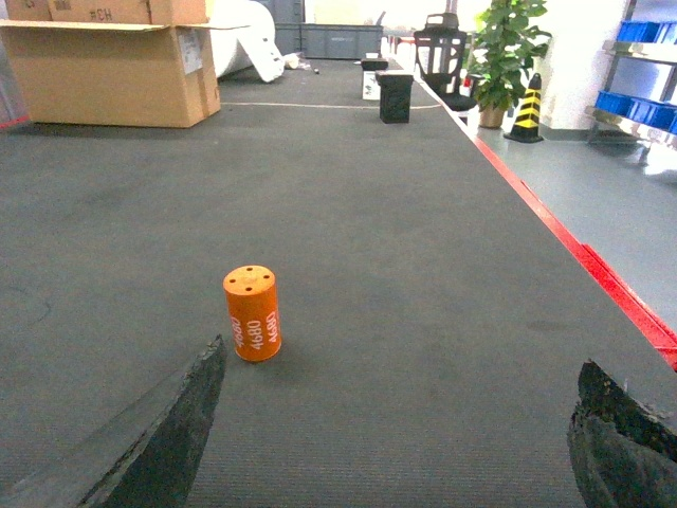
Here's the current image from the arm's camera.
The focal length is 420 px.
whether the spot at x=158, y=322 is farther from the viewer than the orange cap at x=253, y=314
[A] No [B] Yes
B
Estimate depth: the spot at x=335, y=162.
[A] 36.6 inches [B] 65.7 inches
A
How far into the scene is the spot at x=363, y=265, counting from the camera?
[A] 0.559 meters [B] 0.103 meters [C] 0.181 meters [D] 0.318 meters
A
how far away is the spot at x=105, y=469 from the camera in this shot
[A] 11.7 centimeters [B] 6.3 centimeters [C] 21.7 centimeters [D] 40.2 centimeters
B
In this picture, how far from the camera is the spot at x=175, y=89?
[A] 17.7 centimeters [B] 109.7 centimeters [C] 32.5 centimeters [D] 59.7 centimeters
B
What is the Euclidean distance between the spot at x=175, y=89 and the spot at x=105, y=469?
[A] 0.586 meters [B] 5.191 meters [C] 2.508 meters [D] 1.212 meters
D
